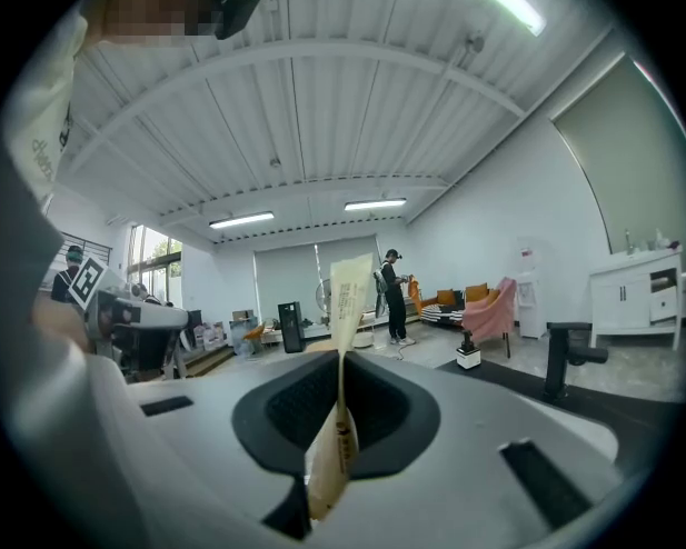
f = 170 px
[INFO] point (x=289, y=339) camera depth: 3.37 metres
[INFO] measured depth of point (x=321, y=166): 2.20 metres
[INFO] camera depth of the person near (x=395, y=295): 2.91 metres
